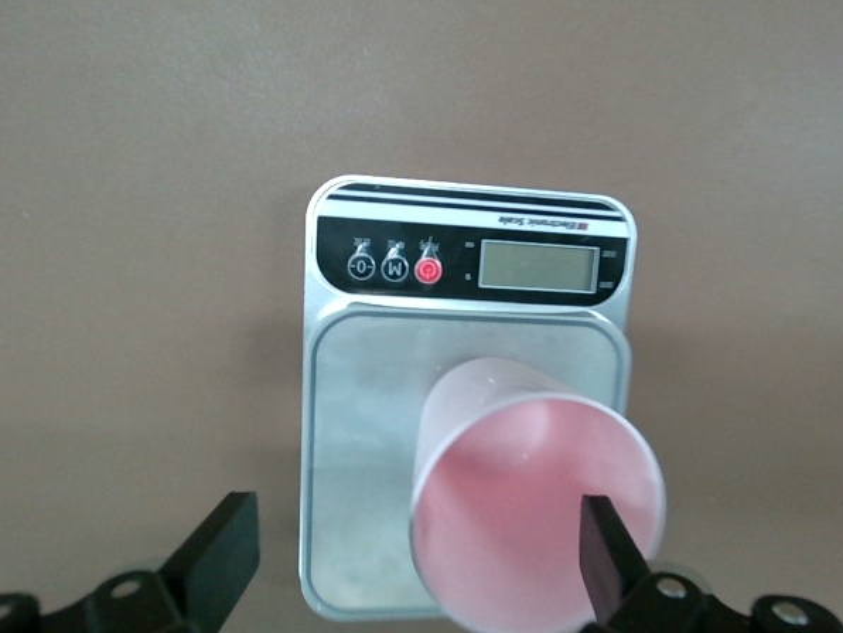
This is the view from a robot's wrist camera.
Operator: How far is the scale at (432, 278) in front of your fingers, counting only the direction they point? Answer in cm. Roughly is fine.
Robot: 9
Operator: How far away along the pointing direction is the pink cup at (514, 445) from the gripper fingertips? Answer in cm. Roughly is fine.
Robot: 8
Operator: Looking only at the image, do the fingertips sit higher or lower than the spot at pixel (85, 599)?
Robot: higher
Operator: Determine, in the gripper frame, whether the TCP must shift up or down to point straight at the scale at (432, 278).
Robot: up
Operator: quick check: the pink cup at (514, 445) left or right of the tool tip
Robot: right
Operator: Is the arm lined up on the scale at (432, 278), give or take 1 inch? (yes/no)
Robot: no
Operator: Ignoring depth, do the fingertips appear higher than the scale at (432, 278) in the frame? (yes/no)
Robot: no
